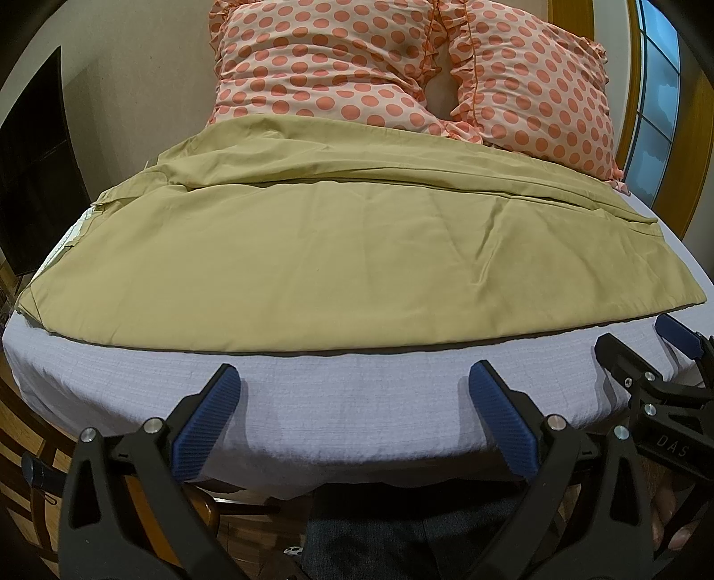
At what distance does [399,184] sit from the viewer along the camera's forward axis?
0.254 m

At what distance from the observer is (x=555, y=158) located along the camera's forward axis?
0.368 metres

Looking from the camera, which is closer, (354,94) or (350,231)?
(350,231)

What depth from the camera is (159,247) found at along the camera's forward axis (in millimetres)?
175

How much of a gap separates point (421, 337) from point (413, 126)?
39.7 cm

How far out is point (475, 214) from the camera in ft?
0.699

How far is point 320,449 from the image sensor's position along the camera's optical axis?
95mm

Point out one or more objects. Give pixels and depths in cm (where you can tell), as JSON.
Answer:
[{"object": "lavender sheet", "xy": [348, 402], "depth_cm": 10.8}, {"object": "dark panel", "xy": [36, 170]}]

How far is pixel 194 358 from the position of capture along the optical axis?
12.1 centimetres

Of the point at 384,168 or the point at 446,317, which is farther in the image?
the point at 384,168

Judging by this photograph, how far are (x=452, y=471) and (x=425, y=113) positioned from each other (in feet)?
1.629

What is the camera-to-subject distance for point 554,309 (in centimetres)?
13.7

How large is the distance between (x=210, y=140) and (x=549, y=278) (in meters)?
0.493

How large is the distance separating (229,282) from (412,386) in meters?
0.121

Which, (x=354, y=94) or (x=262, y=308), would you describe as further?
(x=354, y=94)

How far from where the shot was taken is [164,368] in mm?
115

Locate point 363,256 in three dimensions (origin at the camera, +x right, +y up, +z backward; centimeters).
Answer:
(0.5, 2.2, -17.0)

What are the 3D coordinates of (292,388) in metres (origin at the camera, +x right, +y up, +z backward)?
(-0.028, -0.042, -0.113)
